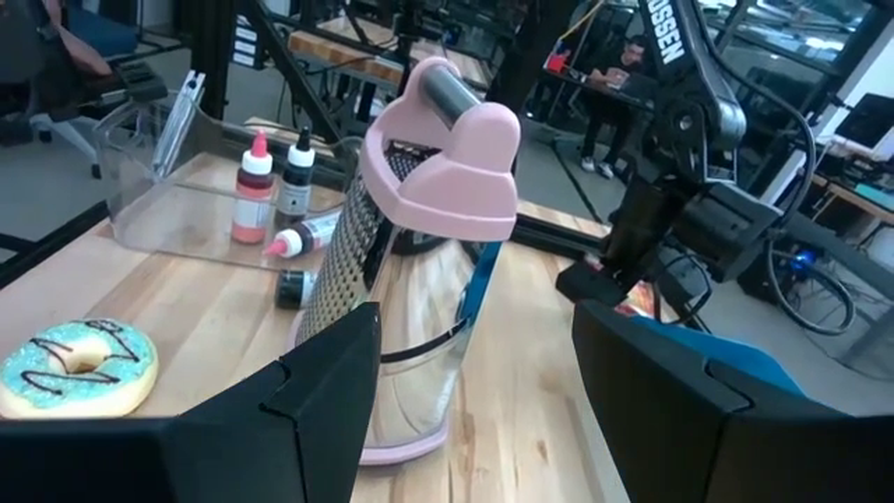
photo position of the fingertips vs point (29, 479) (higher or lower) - Higher.
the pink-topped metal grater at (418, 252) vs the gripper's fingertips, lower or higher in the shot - Higher.
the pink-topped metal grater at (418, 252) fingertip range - 0.146 meters.
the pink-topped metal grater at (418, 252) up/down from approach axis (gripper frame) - Down 0.035 meters.
